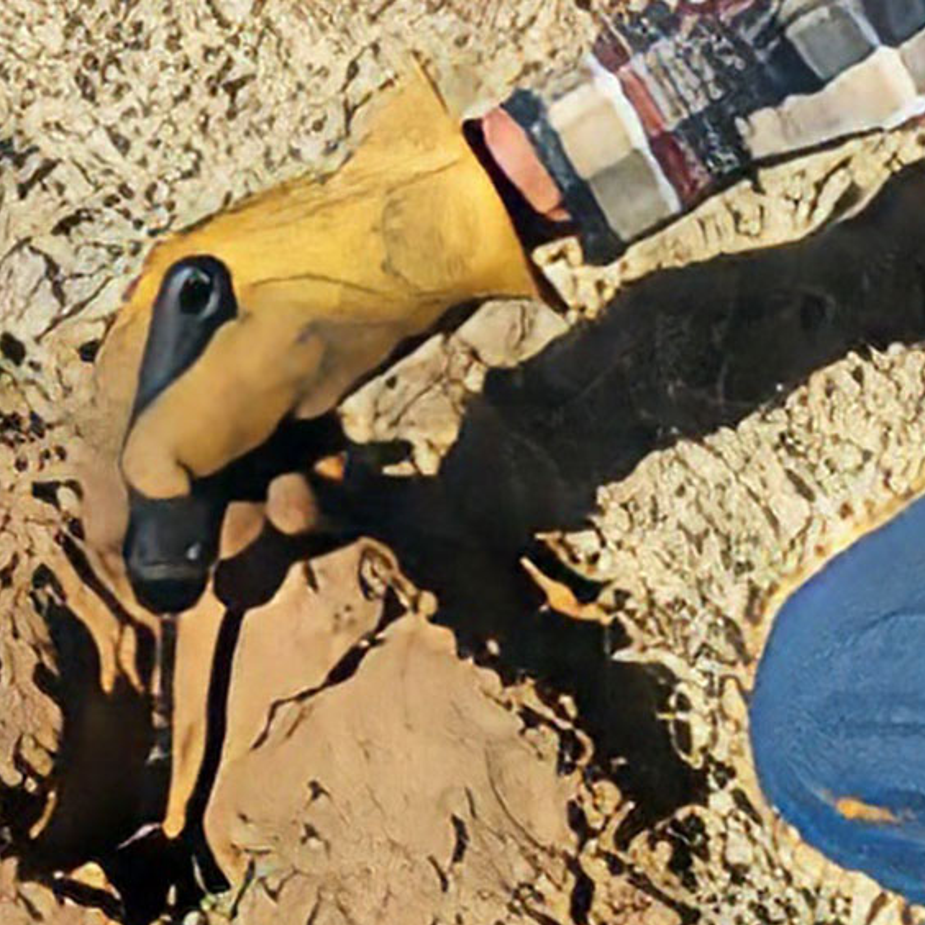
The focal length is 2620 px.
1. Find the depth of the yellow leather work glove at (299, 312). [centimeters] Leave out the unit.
91.0
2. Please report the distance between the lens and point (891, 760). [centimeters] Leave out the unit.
88.3
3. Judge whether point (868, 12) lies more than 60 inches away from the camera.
nope
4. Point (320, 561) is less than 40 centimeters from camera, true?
nope
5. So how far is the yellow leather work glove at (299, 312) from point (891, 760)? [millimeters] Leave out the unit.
253
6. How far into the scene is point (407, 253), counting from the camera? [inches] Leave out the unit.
35.9
